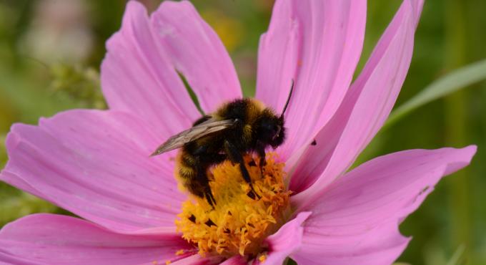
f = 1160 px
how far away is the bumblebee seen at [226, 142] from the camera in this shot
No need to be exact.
14 cm

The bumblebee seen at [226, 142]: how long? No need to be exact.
2 cm

